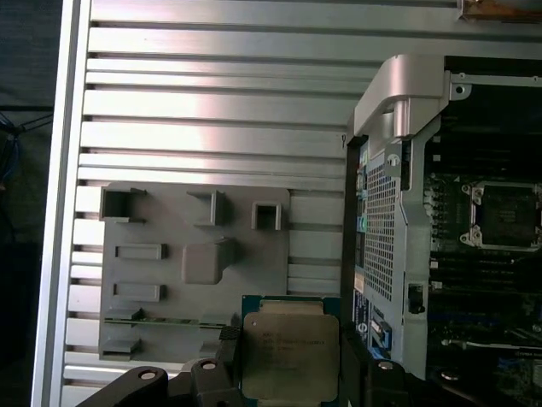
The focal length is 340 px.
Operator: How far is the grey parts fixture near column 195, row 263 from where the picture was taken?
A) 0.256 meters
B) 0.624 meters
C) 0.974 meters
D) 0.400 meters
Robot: A
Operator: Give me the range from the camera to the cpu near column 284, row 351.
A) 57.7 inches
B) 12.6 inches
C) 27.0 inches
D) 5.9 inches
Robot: D
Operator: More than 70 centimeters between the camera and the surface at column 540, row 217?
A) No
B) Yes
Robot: A
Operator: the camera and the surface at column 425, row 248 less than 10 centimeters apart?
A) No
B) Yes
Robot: A
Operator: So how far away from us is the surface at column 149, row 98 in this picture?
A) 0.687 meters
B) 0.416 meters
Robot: B
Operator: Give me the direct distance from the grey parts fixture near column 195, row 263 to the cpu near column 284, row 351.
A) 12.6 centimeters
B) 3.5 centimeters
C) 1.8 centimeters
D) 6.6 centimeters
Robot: A
